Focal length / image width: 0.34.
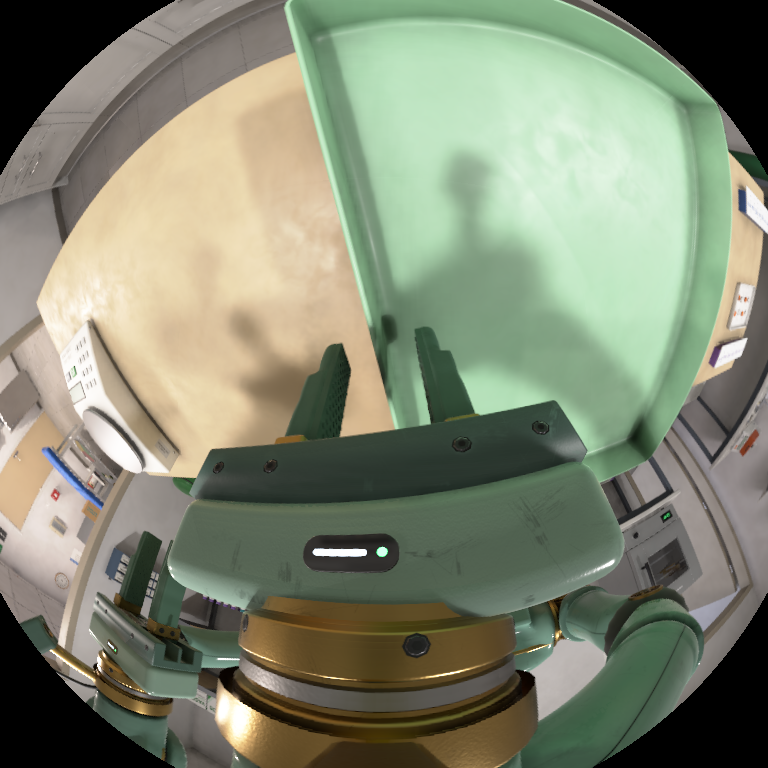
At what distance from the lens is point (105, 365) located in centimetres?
27.6

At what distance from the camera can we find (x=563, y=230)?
126mm

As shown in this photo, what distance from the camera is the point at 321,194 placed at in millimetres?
198

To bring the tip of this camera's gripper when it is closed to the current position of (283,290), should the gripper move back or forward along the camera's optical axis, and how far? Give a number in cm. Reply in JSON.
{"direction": "forward", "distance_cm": 10.5}

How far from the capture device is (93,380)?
0.844 feet

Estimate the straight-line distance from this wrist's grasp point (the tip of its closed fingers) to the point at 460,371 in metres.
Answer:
0.075

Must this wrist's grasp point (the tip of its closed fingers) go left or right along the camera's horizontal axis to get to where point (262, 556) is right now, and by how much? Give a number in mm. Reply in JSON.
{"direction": "left", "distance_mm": 24}

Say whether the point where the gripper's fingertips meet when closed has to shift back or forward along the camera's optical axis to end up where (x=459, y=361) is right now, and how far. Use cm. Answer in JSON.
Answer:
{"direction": "forward", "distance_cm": 3.9}

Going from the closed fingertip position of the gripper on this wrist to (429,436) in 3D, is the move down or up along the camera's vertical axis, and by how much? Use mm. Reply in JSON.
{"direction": "down", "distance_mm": 33}

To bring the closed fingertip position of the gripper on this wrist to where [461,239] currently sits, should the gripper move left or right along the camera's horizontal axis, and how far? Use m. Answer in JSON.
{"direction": "right", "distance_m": 0.048}

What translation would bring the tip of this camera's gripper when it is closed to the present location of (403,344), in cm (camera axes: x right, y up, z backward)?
(1.5, 0.8, -3.1)

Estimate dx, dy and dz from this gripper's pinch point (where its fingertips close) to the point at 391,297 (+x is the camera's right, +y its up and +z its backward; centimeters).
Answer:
(0.6, 3.5, -1.0)

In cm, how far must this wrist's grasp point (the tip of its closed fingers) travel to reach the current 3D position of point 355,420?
23.2

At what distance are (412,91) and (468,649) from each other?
0.695 ft

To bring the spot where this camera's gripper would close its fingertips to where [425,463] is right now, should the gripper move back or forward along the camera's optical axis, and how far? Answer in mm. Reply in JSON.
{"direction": "back", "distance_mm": 94}

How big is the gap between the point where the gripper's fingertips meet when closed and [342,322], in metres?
0.144

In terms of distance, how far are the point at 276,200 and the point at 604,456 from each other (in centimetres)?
49.4

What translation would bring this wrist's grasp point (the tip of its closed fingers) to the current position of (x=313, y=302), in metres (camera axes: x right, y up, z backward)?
(-0.074, 0.067, -0.114)

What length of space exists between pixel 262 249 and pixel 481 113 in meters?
0.231

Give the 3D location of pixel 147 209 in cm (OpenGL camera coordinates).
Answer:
(-28.6, 21.1, -17.3)
